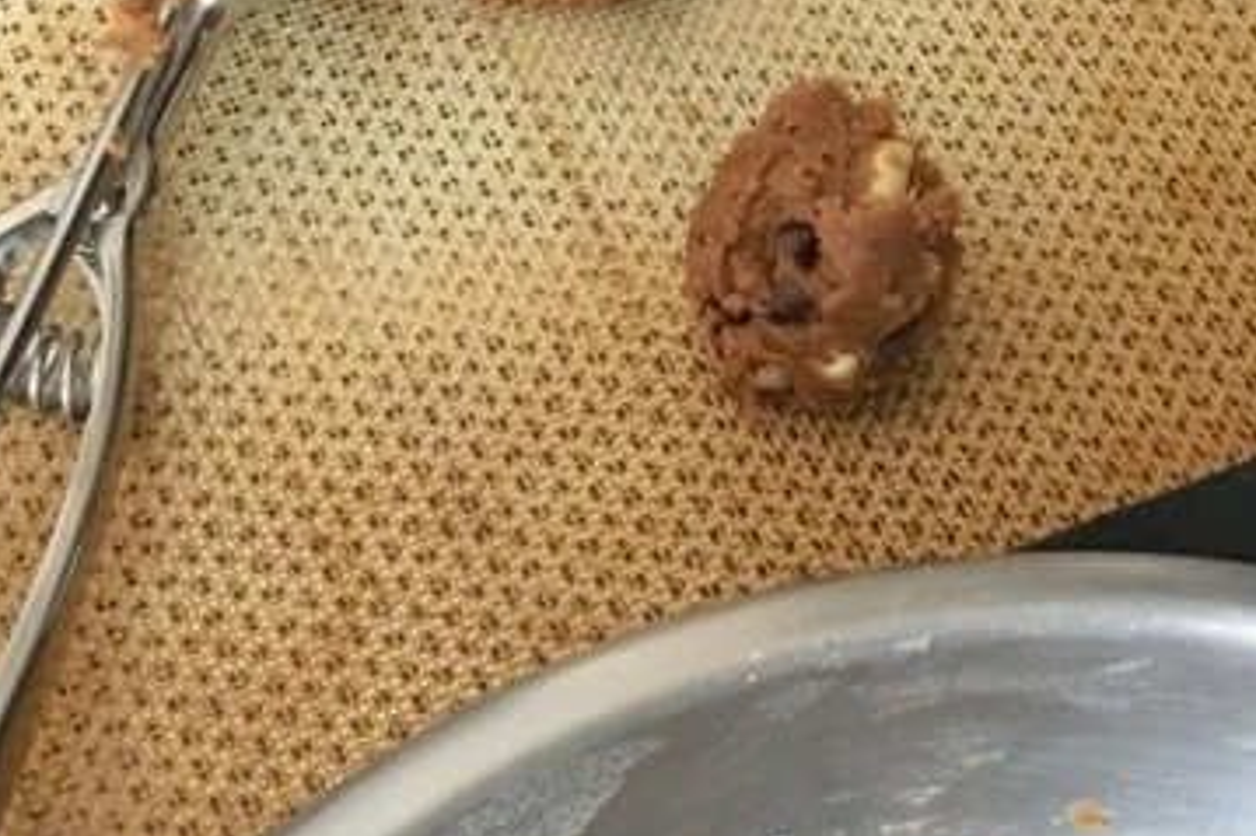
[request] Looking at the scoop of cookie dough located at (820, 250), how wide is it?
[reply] 36 mm
